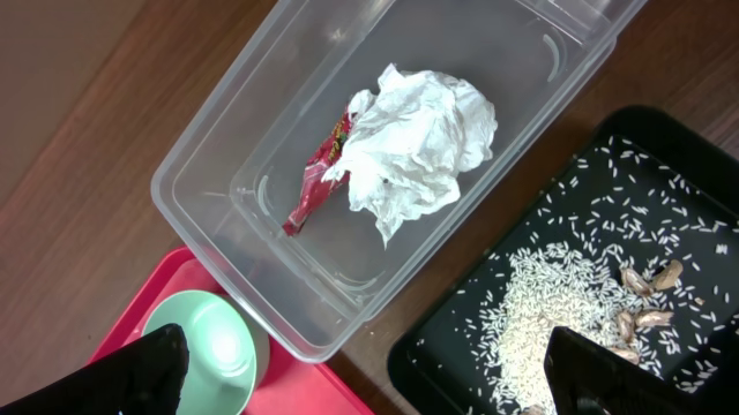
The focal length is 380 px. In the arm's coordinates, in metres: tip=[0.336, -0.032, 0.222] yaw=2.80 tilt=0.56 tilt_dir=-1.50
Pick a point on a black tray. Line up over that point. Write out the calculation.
Black tray: at (437, 376)
Going straight down, the gripper lands at: (434, 269)
Error right in the picture ≈ 0.002 m
Error up in the picture ≈ -0.089 m
Picture right, in the arm's axes = (cos(yaw), sin(yaw)) = (cos(2.80), sin(2.80)) = (-0.942, 0.335)
Picture up, in the arm's axes = (-sin(yaw), cos(yaw)) = (-0.335, -0.942)
Move = error right * picture right + error up * picture up = 0.002 * (-0.942, 0.335) + (-0.089) * (-0.335, -0.942) = (0.028, 0.085) m
Target = tip + move = (0.336, -0.032) + (0.028, 0.085) = (0.364, 0.053) m
Length of the move = sqrt(0.028^2 + 0.085^2) = 0.089 m
Already lined up (within 0.02 m)? 0.089 >= 0.02, so no
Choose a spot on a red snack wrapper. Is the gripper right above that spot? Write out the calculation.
Red snack wrapper: at (316, 190)
Going straight down, the gripper lands at: (434, 269)
Error right in the picture ≈ -0.099 m
Error up in the picture ≈ 0.068 m
Picture right, in the arm's axes = (cos(yaw), sin(yaw)) = (cos(2.80), sin(2.80)) = (-0.942, 0.335)
Picture up, in the arm's axes = (-sin(yaw), cos(yaw)) = (-0.335, -0.942)
Move = error right * picture right + error up * picture up = -0.099 * (-0.942, 0.335) + 0.068 * (-0.335, -0.942) = (0.070, -0.097) m
Target = tip + move = (0.336, -0.032) + (0.070, -0.097) = (0.406, -0.129) m
Length of the move = sqrt(0.070^2 + (-0.097)^2) = 0.120 m
Lined up (within 0.02 m)? 0.120 >= 0.02, so no
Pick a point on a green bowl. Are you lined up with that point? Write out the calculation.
Green bowl: at (222, 370)
Going straight down, the gripper lands at: (434, 269)
Error right in the picture ≈ -0.194 m
Error up in the picture ≈ -0.098 m
Picture right, in the arm's axes = (cos(yaw), sin(yaw)) = (cos(2.80), sin(2.80)) = (-0.942, 0.335)
Picture up, in the arm's axes = (-sin(yaw), cos(yaw)) = (-0.335, -0.942)
Move = error right * picture right + error up * picture up = -0.194 * (-0.942, 0.335) + (-0.098) * (-0.335, -0.942) = (0.216, 0.027) m
Target = tip + move = (0.336, -0.032) + (0.216, 0.027) = (0.552, -0.005) m
Length of the move = sqrt(0.216^2 + 0.027^2) = 0.218 m
Lined up (within 0.02 m)? 0.218 >= 0.02, so no
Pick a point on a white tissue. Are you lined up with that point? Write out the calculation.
White tissue: at (419, 140)
Going straight down, the gripper lands at: (434, 269)
Error right in the picture ≈ -0.007 m
Error up in the picture ≈ 0.103 m
Picture right, in the arm's axes = (cos(yaw), sin(yaw)) = (cos(2.80), sin(2.80)) = (-0.942, 0.335)
Picture up, in the arm's axes = (-sin(yaw), cos(yaw)) = (-0.335, -0.942)
Move = error right * picture right + error up * picture up = -0.007 * (-0.942, 0.335) + 0.103 * (-0.335, -0.942) = (-0.028, -0.099) m
Target = tip + move = (0.336, -0.032) + (-0.028, -0.099) = (0.308, -0.131) m
Length of the move = sqrt((-0.028)^2 + (-0.099)^2) = 0.103 m
Lined up (within 0.02 m)? 0.103 >= 0.02, so no
